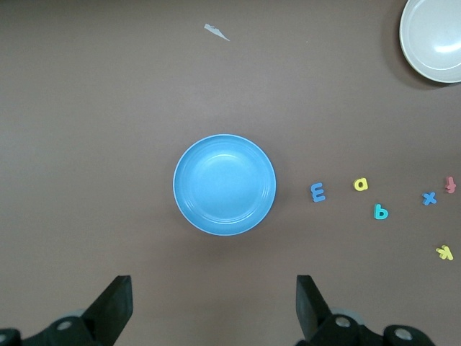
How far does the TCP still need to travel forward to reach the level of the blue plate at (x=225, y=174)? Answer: I'd say 39.2 centimetres.
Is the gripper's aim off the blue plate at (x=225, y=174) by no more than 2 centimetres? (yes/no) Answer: No
